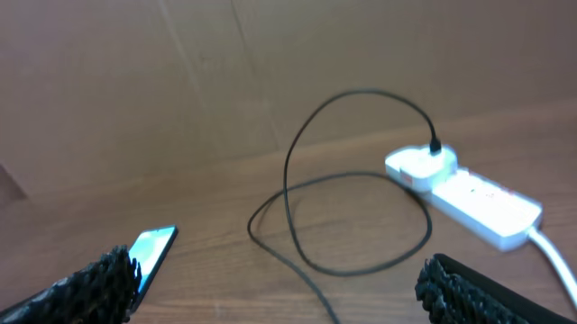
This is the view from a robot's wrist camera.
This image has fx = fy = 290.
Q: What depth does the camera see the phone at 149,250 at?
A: It's about 469 mm away.
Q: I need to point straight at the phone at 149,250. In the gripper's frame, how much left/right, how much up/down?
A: The in-plane displacement from the gripper axis to the phone at 149,250 amounts to 222 mm to the left and 256 mm down.
